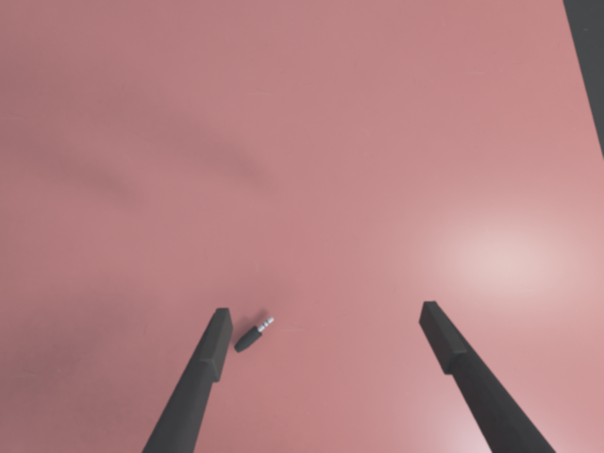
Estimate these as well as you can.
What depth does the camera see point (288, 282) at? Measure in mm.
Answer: 216 mm
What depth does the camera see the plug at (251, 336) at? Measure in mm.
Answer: 201 mm
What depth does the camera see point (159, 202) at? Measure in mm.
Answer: 215 mm
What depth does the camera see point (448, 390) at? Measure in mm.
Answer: 216 mm
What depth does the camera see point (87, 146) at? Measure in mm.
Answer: 216 mm
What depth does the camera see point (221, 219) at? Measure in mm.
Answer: 217 mm
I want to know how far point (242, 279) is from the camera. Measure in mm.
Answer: 214 mm
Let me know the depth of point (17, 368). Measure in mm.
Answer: 196 mm
